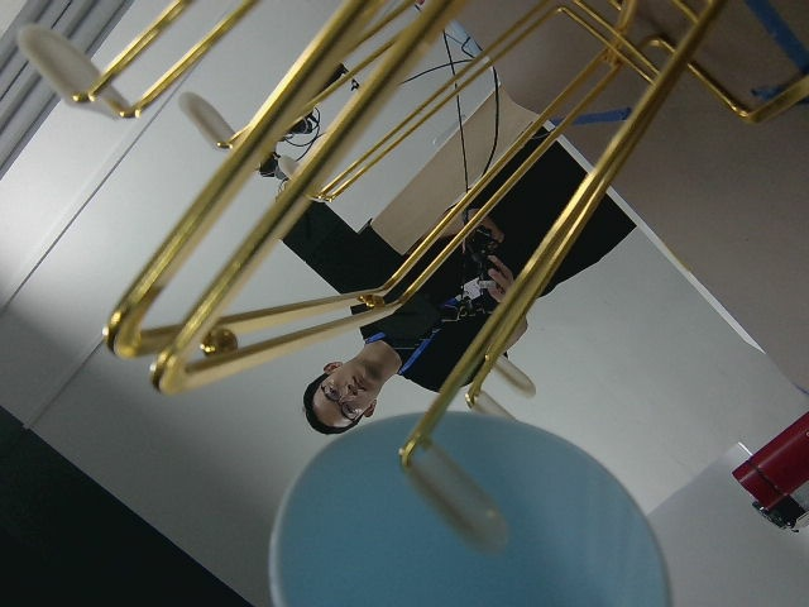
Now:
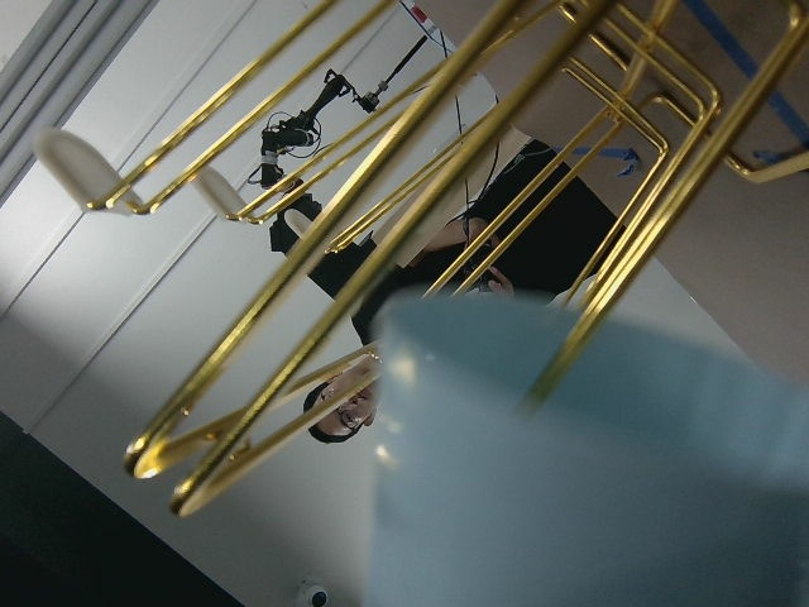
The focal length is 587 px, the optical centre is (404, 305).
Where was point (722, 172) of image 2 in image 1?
[718, 118]
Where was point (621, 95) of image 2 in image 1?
[618, 30]
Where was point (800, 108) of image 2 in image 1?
[798, 29]
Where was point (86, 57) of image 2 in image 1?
[83, 30]
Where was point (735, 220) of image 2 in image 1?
[733, 173]
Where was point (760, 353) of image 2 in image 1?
[759, 325]
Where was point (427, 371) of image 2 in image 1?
moved
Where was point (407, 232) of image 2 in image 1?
moved
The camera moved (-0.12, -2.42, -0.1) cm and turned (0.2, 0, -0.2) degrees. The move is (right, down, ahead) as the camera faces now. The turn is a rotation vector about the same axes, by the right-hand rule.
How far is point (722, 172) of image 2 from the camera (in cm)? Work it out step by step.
In image 1: (718, 118)
Lens distortion: small
With the camera's turn undone = (718, 118) rotated by (-0.2, 0, 0.2) degrees = (718, 121)
Disparity in y = 121 - 172 = -51 px
Pixels from centre = 121 - 305 = -184 px
Depth = (focal length × move down - pixels from centre × move ahead) / disparity = (587 × (-2.42) - (-184) × (-0.1)) / (-51) = (-1420.54 - 18.4) / (-51) = -1438.94 / (-51) = 28.2 cm
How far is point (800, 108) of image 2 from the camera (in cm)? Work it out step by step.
In image 1: (798, 29)
Lens distortion: small
With the camera's turn undone = (798, 29) rotated by (-0.2, 0, 0.2) degrees = (798, 33)
Disparity in y = 33 - 108 = -75 px
Pixels from centre = 33 - 305 = -272 px
Depth = (focal length × move down - pixels from centre × move ahead) / disparity = (587 × (-2.42) - (-272) × (-0.1)) / (-75) = (-1420.54 - 27.2) / (-75) = -1447.74 / (-75) = 19.3 cm
